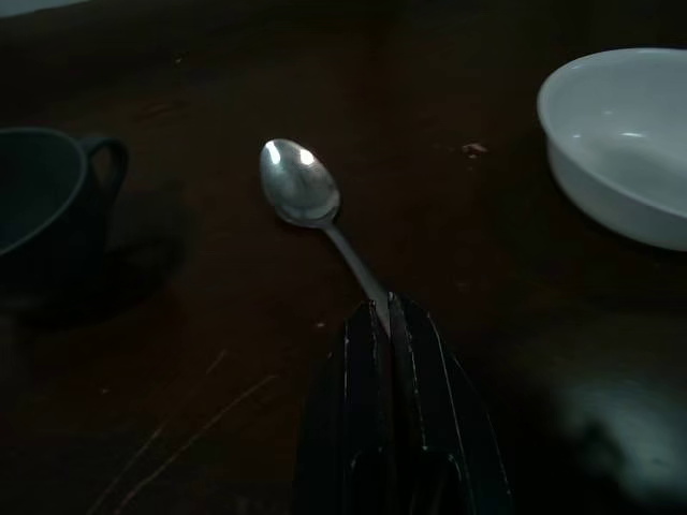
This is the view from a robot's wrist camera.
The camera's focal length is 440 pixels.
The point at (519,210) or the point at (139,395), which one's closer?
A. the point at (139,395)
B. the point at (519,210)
A

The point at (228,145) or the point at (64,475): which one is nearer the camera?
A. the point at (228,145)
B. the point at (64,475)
B

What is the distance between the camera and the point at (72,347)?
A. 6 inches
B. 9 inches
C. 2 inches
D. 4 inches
B

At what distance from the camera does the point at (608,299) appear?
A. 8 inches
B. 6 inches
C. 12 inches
A

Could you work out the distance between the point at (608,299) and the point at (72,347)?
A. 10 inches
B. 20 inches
A

